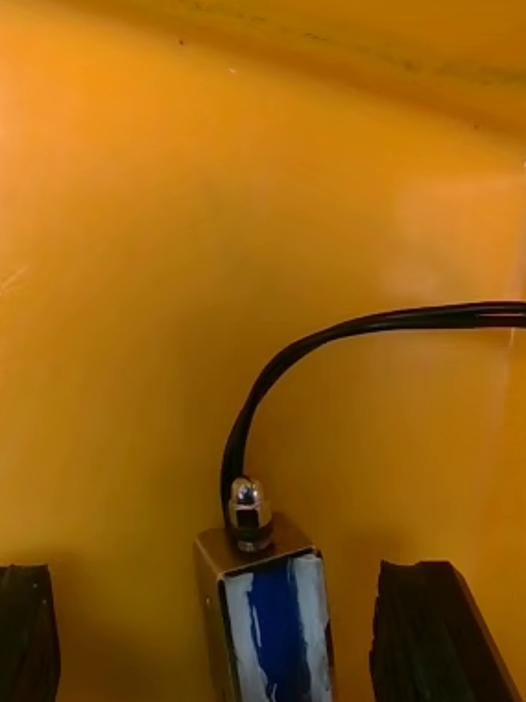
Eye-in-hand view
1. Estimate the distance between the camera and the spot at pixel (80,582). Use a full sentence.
The spot at pixel (80,582) appears at a camera distance of 114 millimetres.
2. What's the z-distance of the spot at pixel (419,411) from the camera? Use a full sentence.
The spot at pixel (419,411) has a depth from the camera of 129 millimetres.
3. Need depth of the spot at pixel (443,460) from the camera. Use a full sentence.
The camera sees the spot at pixel (443,460) at a depth of 131 millimetres.
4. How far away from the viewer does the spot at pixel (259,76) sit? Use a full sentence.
From where the picture was taken, the spot at pixel (259,76) is about 113 millimetres away.
